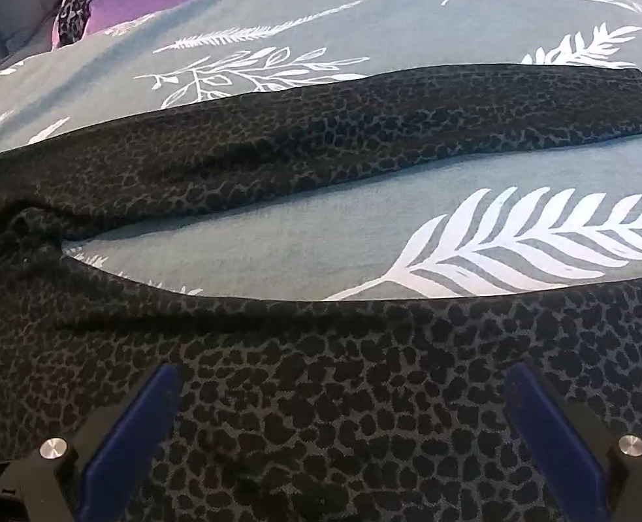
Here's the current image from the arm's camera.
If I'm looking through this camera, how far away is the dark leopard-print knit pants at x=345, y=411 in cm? 17.1 cm
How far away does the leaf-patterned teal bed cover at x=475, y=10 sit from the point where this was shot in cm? 42.8 cm
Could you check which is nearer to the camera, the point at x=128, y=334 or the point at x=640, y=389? The point at x=640, y=389
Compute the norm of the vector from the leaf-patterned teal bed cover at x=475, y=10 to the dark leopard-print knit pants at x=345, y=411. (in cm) 51.0 cm
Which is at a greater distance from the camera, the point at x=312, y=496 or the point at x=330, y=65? The point at x=330, y=65
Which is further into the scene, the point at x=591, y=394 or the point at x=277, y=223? The point at x=277, y=223
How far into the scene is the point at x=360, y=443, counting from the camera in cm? 16.0 cm
